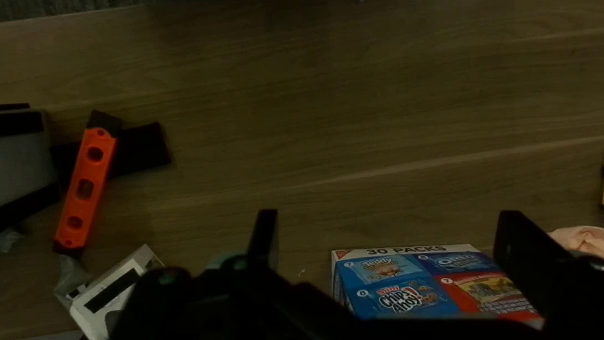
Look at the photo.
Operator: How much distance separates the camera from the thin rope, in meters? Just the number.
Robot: no thin rope in this image
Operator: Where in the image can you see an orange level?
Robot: (x=84, y=188)
